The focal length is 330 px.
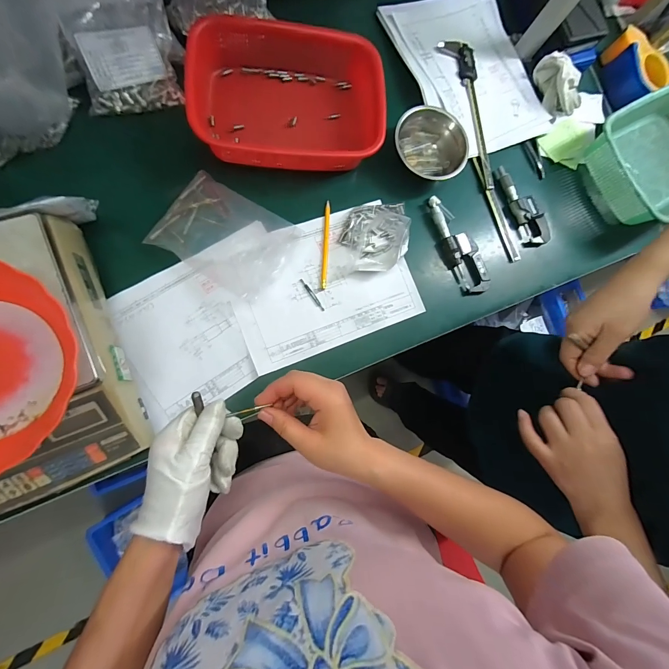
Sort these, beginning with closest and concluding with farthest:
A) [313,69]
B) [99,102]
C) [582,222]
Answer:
[99,102] < [313,69] < [582,222]

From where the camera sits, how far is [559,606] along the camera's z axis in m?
0.21

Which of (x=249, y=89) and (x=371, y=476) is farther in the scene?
(x=249, y=89)

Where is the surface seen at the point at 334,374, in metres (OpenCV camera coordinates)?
(0.000, 0.065, 0.530)

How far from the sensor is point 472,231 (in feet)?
1.96

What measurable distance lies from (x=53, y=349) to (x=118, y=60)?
418 mm

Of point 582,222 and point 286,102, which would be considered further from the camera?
point 582,222

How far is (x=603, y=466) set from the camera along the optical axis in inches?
12.69

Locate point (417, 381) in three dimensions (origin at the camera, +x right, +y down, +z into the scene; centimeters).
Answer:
(31.9, 17.9, 127.1)

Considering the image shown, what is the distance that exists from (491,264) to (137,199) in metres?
0.60

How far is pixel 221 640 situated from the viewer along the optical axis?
0.19 metres

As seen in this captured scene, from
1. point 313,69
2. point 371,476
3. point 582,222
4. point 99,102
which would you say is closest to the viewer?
point 371,476

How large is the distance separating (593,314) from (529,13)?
23.26 inches

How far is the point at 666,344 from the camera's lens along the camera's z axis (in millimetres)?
322

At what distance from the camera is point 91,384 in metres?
0.37

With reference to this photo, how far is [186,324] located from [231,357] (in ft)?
0.27

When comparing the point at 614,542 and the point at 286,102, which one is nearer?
the point at 614,542

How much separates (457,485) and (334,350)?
0.28 m

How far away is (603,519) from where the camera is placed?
0.32 metres

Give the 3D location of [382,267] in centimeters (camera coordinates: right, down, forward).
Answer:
(7.7, -10.7, 53.0)

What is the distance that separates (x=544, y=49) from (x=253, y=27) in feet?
1.67

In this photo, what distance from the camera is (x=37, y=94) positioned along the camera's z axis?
0.41 metres

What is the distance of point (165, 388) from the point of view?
1.569ft
